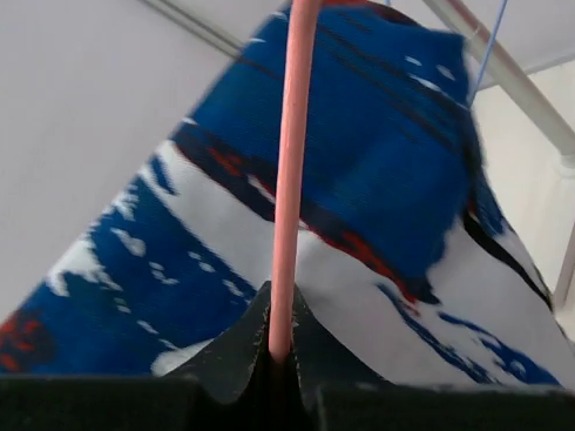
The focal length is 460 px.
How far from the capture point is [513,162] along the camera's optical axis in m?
0.633

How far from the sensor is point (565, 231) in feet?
1.645

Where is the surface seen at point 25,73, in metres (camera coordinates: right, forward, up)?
(-0.452, 0.791, 0.245)

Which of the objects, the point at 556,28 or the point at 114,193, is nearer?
the point at 556,28

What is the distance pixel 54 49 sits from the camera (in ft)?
2.667

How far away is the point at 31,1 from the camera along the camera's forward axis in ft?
2.622

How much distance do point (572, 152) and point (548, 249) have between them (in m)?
0.111

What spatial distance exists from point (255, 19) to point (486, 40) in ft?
1.782

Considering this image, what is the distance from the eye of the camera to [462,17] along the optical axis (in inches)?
15.43

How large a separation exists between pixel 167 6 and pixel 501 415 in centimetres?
98.3

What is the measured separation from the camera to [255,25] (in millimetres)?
867

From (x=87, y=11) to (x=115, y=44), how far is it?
7.2cm

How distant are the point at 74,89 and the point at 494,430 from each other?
91.9 centimetres

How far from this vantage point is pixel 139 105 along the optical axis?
87.3cm

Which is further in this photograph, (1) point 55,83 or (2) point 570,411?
(1) point 55,83

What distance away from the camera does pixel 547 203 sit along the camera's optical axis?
0.558 metres

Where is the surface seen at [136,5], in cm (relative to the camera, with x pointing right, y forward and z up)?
(-28.7, 87.8, 40.0)

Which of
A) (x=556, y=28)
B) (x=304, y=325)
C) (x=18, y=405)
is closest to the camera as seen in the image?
(x=18, y=405)

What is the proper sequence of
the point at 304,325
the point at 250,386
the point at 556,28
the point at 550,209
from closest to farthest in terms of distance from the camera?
the point at 250,386
the point at 304,325
the point at 550,209
the point at 556,28

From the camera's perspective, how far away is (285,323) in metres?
0.103

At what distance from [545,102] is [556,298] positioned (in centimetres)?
20.5

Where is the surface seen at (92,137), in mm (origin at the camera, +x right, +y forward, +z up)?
(-354, 835, 140)

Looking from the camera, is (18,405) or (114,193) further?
(114,193)
